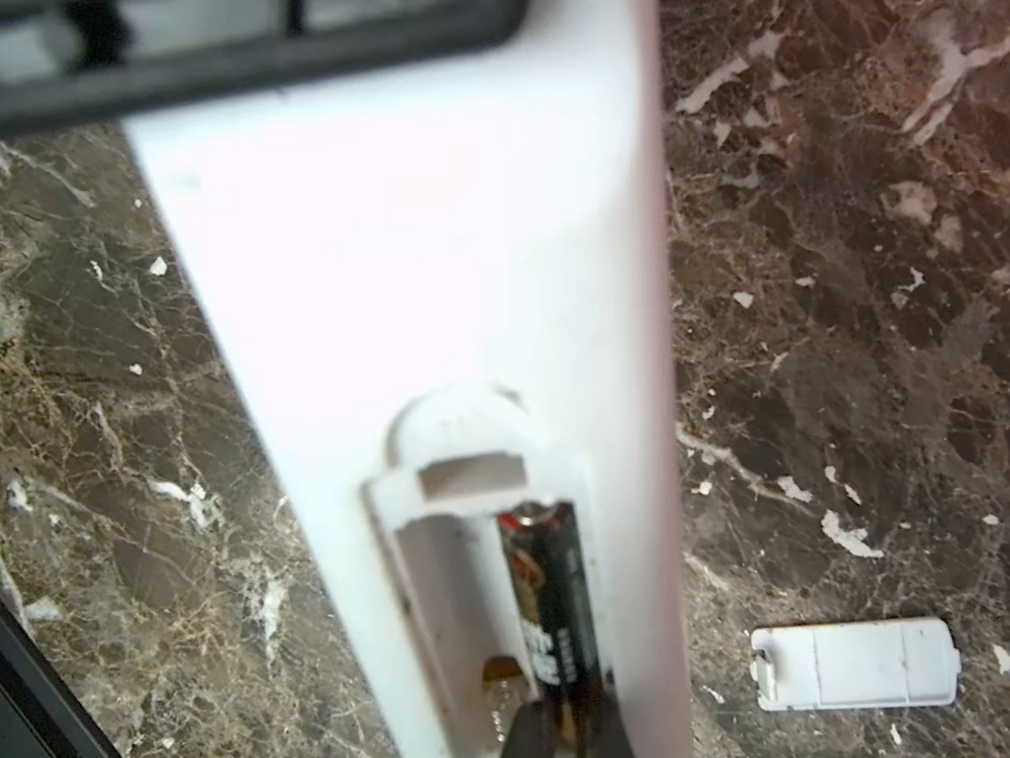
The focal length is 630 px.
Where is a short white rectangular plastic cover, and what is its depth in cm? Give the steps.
Position in the image: (860, 662)
Edges: (752, 668), (959, 660)
Span in the image = √((959 − 752)² + (668 − 660)²) = 207 px
Actual span ≈ 6.4 cm
Depth = focal length × actual span / span in the image = 630 × 6.4 / 207 = 19.5 cm
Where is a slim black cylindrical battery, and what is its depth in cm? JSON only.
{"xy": [541, 541], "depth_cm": 7.5}
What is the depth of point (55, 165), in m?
0.24
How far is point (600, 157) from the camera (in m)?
0.06
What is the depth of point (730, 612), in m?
0.21
